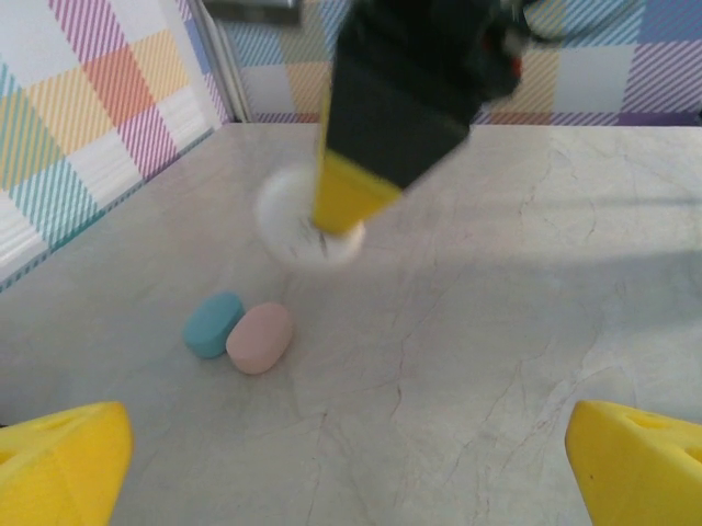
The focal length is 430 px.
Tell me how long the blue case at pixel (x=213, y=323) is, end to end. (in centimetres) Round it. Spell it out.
Six centimetres
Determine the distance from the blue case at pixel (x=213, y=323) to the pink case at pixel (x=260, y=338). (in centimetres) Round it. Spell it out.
Five centimetres
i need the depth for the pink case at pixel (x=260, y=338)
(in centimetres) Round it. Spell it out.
Thirty-three centimetres
